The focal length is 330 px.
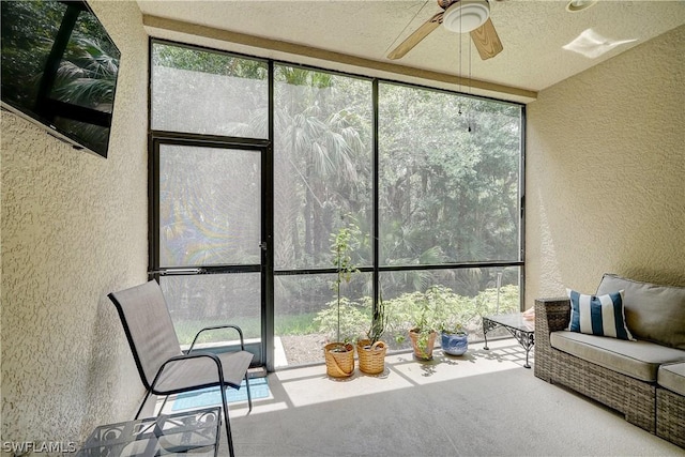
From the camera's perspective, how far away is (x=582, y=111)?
349 centimetres

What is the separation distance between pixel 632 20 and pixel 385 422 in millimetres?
3680

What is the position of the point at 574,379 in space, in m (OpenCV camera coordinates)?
(1.86, 1.21, 2.62)

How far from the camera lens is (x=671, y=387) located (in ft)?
6.62

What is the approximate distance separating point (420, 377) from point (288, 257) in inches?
64.4

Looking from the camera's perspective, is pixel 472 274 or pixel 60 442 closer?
pixel 60 442

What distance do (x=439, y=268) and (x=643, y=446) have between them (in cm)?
208

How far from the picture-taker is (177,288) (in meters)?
2.83

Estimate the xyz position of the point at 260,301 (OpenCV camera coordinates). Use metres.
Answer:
(-0.76, 0.68, 3.04)

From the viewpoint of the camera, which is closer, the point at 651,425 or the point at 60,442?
the point at 60,442

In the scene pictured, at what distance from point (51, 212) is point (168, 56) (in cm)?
209

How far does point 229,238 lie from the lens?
116 inches

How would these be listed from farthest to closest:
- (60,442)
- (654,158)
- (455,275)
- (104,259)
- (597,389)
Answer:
(455,275), (654,158), (597,389), (104,259), (60,442)

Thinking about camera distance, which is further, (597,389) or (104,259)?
(597,389)

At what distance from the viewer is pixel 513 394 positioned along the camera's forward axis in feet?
8.66

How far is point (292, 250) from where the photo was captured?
317 cm

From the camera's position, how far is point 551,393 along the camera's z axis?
2.66 m

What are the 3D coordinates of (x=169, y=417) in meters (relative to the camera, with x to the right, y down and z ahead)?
(-0.82, 0.90, 1.55)

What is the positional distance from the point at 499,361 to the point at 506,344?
60 centimetres

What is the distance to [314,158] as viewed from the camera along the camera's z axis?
3.26m

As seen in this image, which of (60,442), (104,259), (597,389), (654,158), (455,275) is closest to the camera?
(60,442)

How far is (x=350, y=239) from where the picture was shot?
11.1ft

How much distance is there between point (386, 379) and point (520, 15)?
321cm
